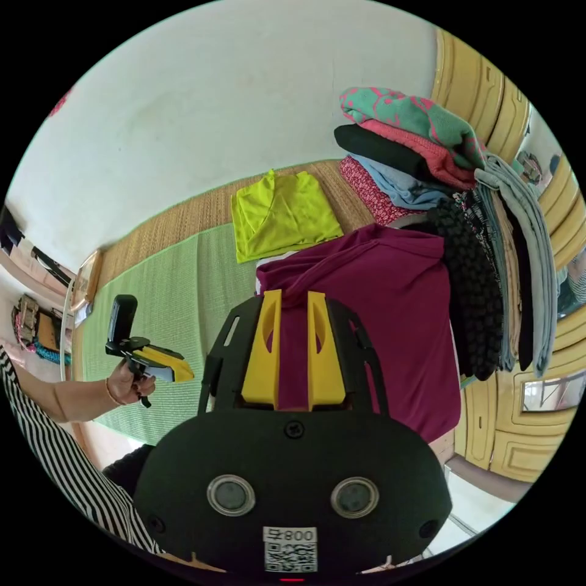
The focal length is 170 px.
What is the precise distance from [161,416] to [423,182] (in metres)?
1.383

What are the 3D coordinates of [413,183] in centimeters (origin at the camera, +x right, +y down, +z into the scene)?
(45.1, -42.4, 45.1)

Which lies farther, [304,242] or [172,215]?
[172,215]

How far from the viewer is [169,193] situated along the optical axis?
74.5 cm

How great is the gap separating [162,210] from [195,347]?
0.927 meters

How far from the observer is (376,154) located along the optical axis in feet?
1.547

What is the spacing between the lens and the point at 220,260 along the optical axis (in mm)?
657

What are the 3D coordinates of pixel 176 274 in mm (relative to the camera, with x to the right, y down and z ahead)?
(-522, -105, 666)

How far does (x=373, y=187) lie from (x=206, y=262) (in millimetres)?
783

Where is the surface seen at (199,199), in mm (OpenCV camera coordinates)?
(-530, -567, 811)

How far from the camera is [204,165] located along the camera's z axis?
678 millimetres

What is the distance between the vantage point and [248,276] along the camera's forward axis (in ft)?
2.041

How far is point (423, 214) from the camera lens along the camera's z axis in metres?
0.469

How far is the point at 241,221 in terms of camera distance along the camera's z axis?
26.78 inches

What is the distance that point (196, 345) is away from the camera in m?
0.558

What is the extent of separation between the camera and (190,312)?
0.602 metres

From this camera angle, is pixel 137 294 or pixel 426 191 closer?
pixel 426 191

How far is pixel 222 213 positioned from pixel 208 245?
19.4 centimetres

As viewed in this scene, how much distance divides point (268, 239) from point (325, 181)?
17.40 inches

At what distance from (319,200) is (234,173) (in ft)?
1.731
